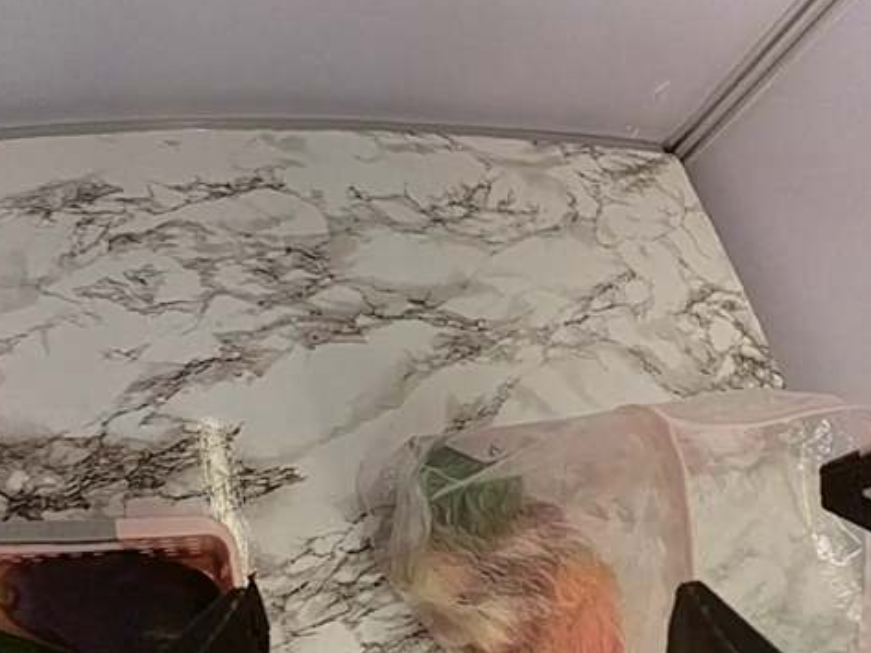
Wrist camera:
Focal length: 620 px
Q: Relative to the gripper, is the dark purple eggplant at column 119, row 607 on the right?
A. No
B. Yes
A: A
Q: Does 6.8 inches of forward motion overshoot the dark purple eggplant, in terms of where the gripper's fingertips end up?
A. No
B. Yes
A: B
